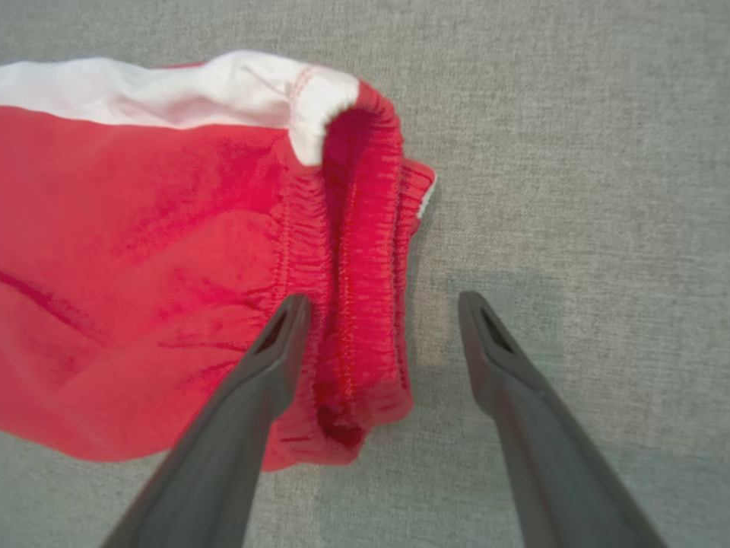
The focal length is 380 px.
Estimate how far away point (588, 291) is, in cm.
12.4
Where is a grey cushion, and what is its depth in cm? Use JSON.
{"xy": [630, 126], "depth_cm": 12.4}
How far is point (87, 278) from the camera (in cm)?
14.9
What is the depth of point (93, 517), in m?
0.168
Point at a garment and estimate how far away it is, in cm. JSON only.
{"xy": [123, 200], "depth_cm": 14.2}
